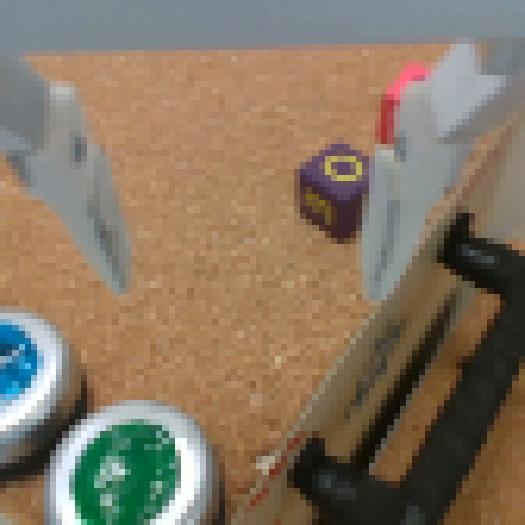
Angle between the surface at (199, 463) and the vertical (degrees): 62
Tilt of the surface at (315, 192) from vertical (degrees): 3
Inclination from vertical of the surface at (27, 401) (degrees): 66
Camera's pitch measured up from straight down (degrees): 38
